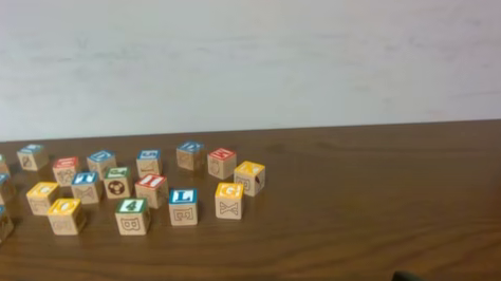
Looking at the cube located at [132, 216], how wide is it, in cm? Answer in JSON. -> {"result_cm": 3.6}
how far between the cube located at [132, 216] and the yellow block located at [228, 190]
In cm, please. Answer in JSON. -> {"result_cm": 11.2}
the depth at the yellow block located at [228, 190], in cm? Answer in JSON. -> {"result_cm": 39.6}
